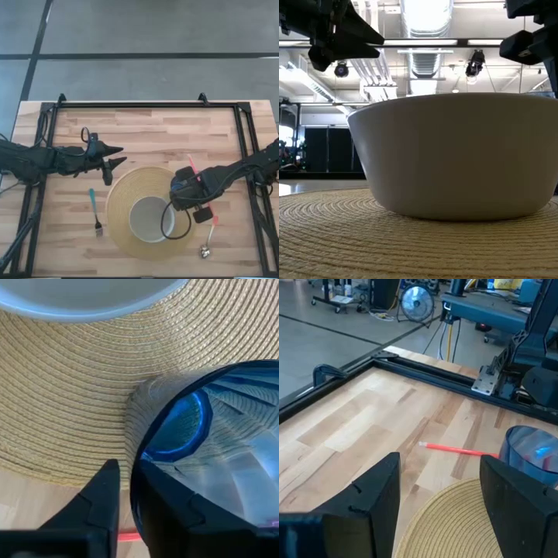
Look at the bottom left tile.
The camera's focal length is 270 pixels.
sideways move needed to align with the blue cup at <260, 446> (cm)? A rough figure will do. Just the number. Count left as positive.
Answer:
-7
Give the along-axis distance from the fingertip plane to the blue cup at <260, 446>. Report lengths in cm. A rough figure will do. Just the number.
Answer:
3
